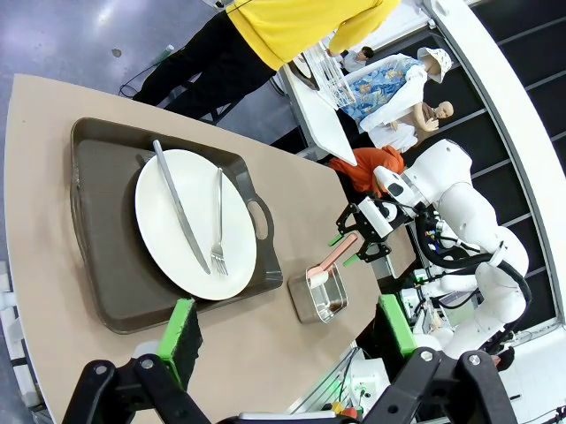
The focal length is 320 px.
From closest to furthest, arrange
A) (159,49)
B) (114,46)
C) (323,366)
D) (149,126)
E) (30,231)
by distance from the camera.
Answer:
(30,231)
(149,126)
(323,366)
(114,46)
(159,49)

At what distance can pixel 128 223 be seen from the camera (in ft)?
1.323

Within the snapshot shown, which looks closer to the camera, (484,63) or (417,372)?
(417,372)

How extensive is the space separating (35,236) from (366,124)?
6.686ft

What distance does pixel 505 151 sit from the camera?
3.725m

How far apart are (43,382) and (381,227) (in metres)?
0.554

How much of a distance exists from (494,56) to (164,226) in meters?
5.008

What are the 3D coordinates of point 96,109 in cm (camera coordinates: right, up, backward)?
(-28.2, 16.3, -41.4)

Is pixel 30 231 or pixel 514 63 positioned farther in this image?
pixel 514 63

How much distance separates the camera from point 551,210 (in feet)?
10.769

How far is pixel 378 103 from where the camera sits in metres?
2.017

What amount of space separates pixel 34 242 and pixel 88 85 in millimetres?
1451

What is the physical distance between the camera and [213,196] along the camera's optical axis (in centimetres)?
55.5

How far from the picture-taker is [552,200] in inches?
128.60

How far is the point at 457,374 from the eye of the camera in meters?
0.092

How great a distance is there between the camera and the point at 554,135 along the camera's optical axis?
3164mm

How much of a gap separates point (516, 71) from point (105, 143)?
5014 mm

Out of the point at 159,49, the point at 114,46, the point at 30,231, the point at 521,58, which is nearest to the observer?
the point at 30,231

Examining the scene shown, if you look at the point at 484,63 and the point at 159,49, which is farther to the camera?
the point at 484,63

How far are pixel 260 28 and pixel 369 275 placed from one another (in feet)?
3.219

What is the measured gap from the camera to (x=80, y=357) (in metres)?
0.277

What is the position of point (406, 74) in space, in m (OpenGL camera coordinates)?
(0.813, 0.934, -1.861)

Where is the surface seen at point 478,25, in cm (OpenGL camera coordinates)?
(291.9, 285.1, -351.9)
